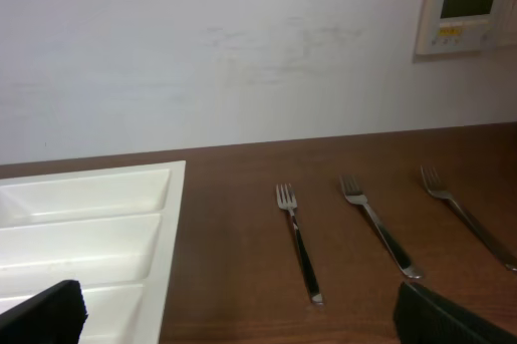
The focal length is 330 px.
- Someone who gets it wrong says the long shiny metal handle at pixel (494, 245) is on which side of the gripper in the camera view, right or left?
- left
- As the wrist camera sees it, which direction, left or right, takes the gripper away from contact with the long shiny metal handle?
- left
